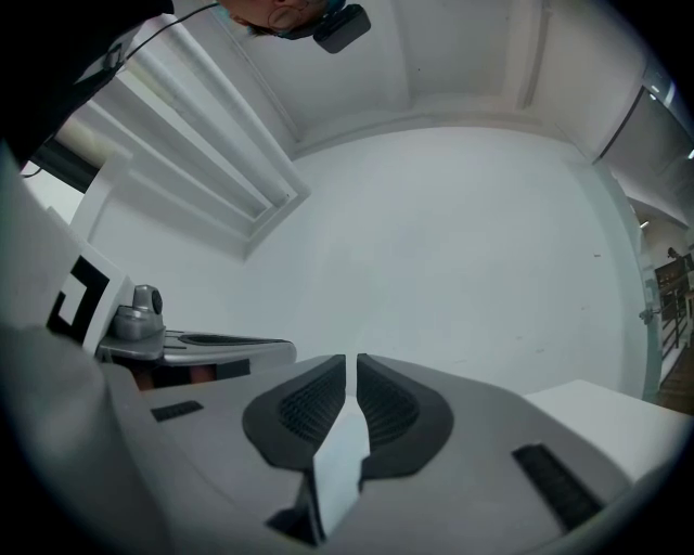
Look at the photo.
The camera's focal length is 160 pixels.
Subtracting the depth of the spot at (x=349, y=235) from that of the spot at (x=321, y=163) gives 21.6 cm.
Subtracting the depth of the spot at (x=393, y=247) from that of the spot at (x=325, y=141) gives 54.6 cm.
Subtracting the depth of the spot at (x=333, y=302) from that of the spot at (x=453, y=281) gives -14.6 cm.
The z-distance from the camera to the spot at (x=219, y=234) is 85.5 cm.
